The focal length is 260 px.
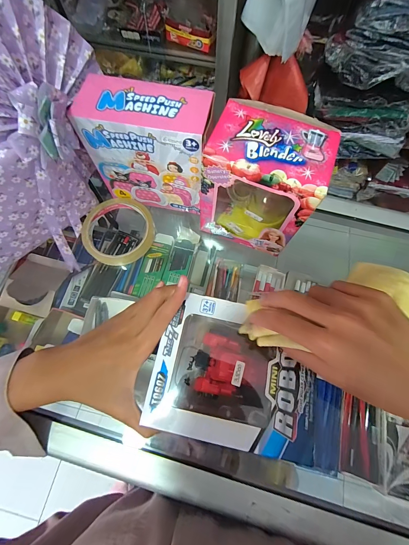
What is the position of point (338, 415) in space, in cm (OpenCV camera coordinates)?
(23.0, 24.1, 47.2)

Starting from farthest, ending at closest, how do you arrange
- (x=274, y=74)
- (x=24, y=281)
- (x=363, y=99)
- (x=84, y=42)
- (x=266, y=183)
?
(x=363, y=99)
(x=274, y=74)
(x=24, y=281)
(x=84, y=42)
(x=266, y=183)

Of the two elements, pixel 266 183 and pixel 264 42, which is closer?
pixel 266 183

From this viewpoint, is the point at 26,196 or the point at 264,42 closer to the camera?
the point at 26,196

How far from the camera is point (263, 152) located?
0.212 meters

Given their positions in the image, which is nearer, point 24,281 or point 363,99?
point 24,281

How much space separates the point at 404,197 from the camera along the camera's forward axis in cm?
122.4

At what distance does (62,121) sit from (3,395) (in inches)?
9.65

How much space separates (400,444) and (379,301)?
1.349ft

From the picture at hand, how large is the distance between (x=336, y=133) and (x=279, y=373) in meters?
0.223

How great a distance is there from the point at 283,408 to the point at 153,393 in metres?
0.113

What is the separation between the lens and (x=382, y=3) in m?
0.564

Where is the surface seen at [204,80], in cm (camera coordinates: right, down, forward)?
(0.1, -76.5, 95.4)

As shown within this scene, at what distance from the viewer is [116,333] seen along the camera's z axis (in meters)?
0.257

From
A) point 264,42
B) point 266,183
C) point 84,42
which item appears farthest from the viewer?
point 264,42

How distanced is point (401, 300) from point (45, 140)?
12.69 inches

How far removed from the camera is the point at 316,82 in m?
0.917

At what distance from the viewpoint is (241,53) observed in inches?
37.24

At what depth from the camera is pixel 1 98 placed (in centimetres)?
20.1

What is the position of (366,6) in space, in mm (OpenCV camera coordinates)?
(406, -668, 582)

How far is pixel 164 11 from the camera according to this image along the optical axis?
28.84 inches

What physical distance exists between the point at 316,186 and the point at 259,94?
77.6cm

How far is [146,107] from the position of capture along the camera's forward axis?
0.751 ft
